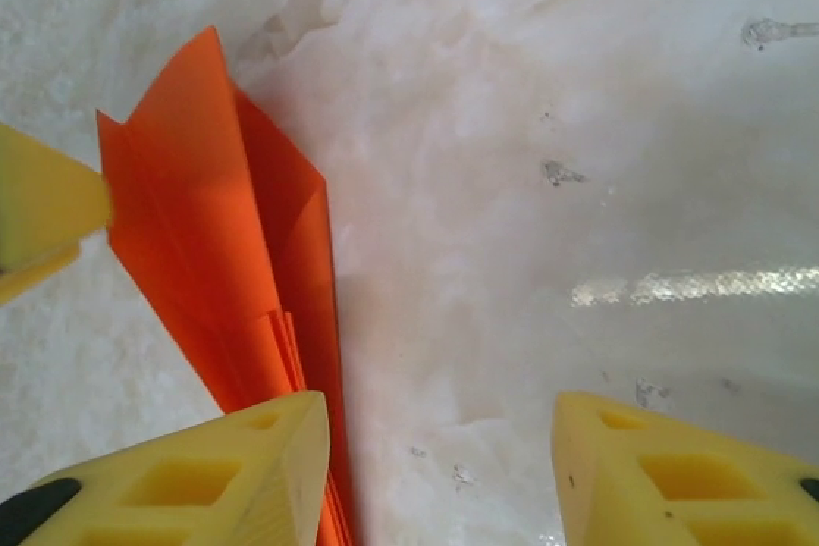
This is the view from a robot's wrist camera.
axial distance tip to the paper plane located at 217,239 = 9.1 cm
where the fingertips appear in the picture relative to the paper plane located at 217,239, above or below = Below
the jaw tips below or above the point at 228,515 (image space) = Above
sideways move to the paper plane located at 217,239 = Left 7.0 cm
